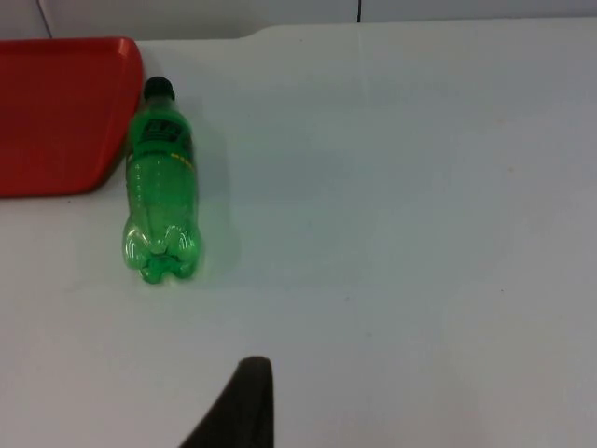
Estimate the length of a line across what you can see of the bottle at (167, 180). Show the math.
Actual size: about 5.7 cm
Opposite edges: (127, 180), (195, 180)
Size in the image = 195 - 127 = 68 px
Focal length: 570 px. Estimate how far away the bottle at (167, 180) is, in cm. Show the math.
Depth = focal length * actual size / size in the image = 570 * 5.7 / 68 = 47.8 cm
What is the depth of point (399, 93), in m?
0.64
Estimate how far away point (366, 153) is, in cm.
57.4
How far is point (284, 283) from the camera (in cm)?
47.4
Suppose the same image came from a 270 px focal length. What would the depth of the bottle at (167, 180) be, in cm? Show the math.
Depth = focal length * actual size / size in the image = 270 * 5.7 / 68 = 22.6 cm
